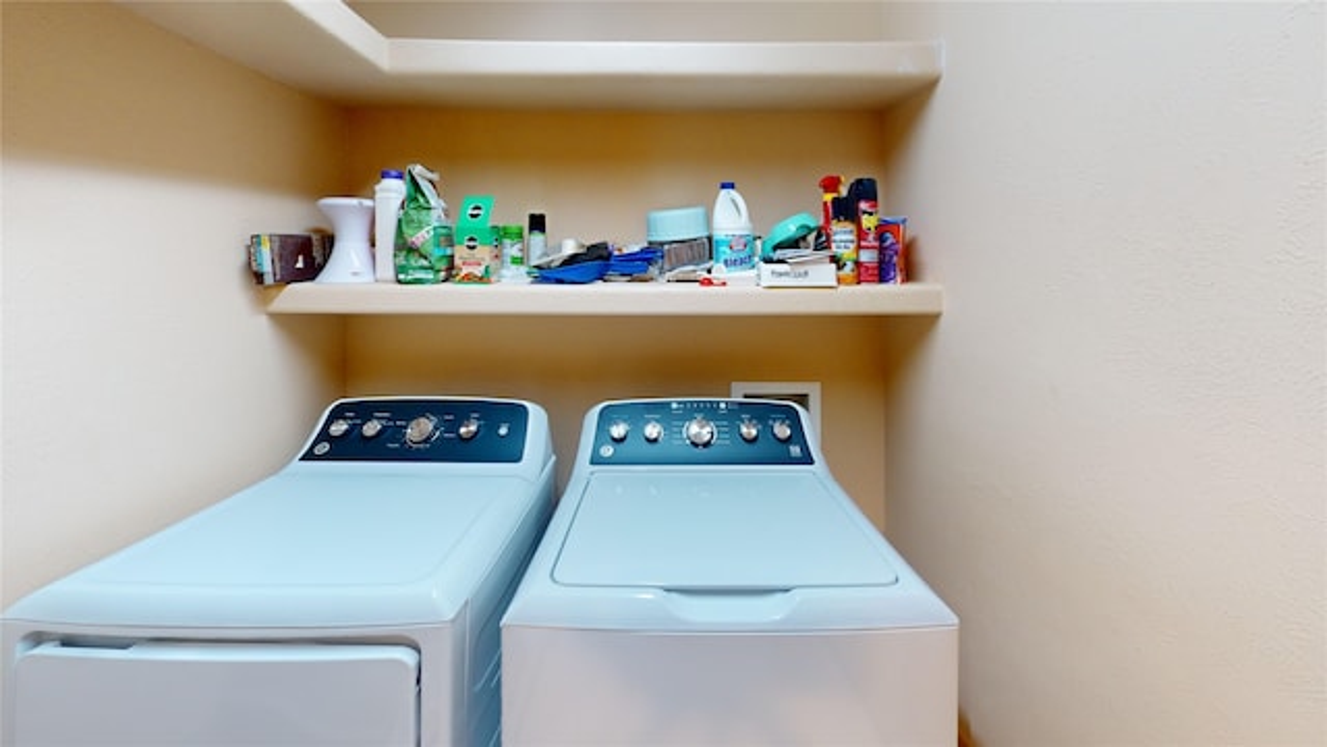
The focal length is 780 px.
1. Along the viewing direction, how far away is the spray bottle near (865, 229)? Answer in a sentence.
In this image, the depth of the spray bottle near (865, 229) is roughly 2.00 m.
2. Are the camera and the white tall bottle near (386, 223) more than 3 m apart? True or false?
false
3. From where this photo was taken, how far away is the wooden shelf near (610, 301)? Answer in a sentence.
Looking through the camera, the wooden shelf near (610, 301) is about 1.93 m away.
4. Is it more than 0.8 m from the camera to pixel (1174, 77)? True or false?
true
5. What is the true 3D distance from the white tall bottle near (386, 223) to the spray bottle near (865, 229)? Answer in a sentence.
The actual distance between the white tall bottle near (386, 223) and the spray bottle near (865, 229) is close to 1.23 m.
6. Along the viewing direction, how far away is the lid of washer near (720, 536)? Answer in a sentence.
Along the camera's viewing axis, the lid of washer near (720, 536) is 1.47 m out.
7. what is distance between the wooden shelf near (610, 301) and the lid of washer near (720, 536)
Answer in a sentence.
The distance separating the wooden shelf near (610, 301) and the lid of washer near (720, 536) is roughly 0.70 m.
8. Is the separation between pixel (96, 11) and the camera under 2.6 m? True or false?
true
